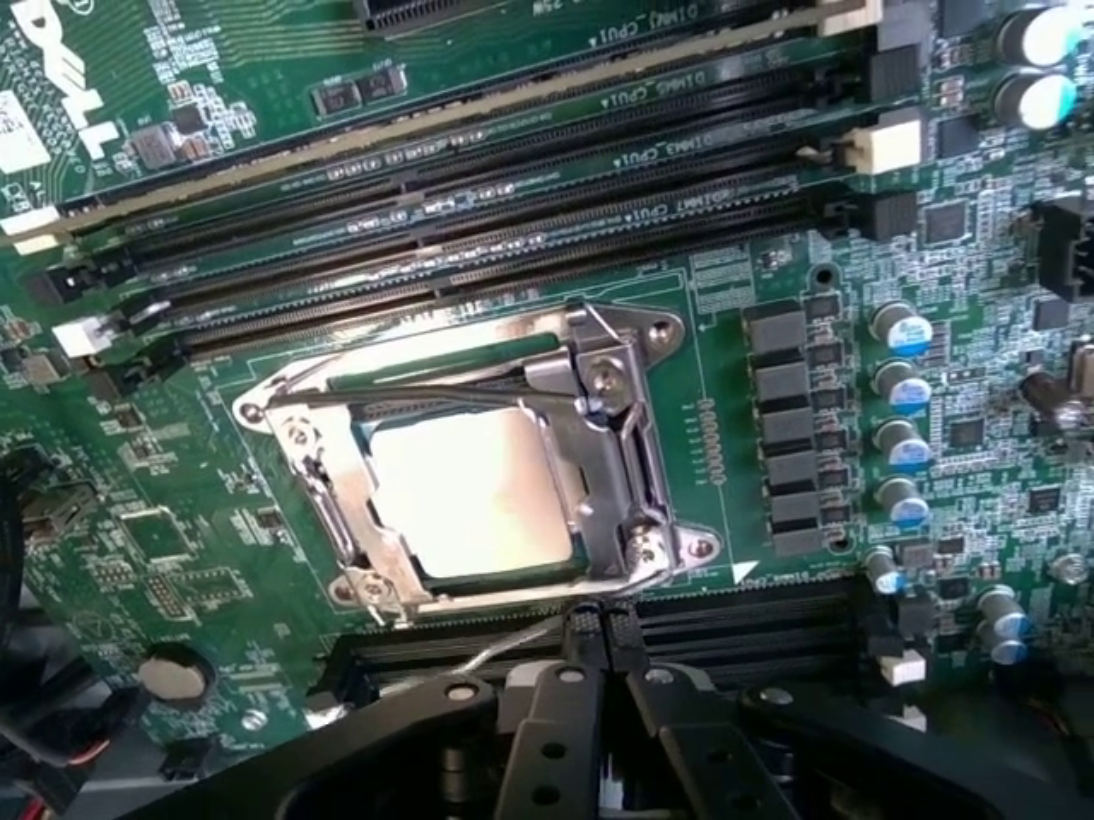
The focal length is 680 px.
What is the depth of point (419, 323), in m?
0.14
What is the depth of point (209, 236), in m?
0.13
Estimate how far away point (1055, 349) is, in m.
0.13
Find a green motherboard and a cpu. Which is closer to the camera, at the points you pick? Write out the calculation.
Green motherboard: at (156, 549), depth ≈ 18.2 cm
Cpu: at (470, 489), depth ≈ 15.1 cm
Compare the depths: 15.1 < 18.2
Closer to the camera: cpu
